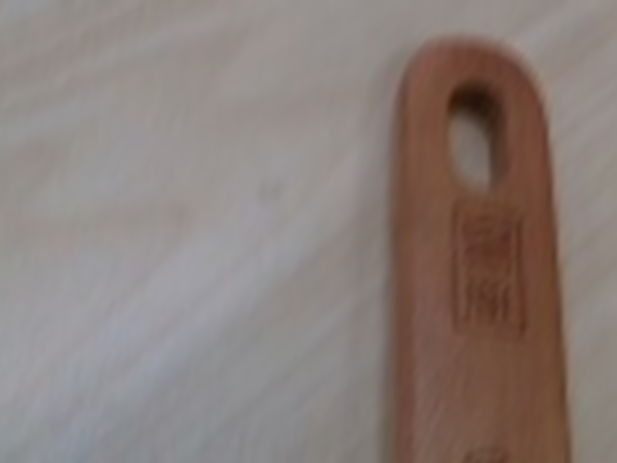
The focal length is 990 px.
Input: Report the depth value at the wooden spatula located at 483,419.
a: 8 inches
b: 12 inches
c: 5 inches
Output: c
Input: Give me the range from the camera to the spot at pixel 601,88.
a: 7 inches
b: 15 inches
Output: a
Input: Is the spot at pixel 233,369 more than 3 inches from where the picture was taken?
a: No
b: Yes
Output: b
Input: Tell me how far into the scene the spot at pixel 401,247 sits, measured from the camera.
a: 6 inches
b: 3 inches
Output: a
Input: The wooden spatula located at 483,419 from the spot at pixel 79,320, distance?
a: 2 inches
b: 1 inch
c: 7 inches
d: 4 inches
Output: a
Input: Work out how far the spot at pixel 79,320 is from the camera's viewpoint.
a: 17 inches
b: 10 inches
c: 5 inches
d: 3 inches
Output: c
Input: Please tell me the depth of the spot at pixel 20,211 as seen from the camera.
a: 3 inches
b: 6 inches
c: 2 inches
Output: b
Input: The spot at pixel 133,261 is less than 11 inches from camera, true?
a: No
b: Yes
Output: b
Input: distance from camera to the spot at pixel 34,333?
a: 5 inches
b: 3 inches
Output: a
